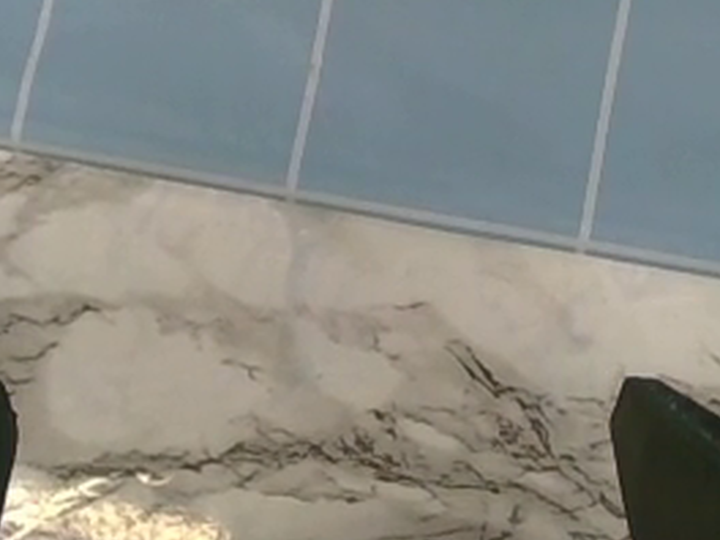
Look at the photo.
depth of the spot at pixel (91, 148) = 12.3 inches.
estimated depth of the spot at pixel (225, 154) = 12.1 inches.
the spot at pixel (39, 276) z distance from camera = 12.6 inches.
